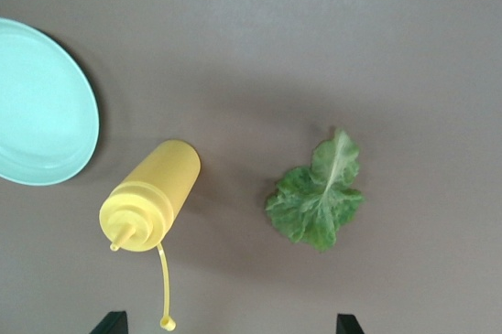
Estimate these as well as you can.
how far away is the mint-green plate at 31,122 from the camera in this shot 17.8 in
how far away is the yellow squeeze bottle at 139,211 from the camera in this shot 12.1 in
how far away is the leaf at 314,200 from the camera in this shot 18.3 in
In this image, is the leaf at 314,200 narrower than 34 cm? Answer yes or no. yes
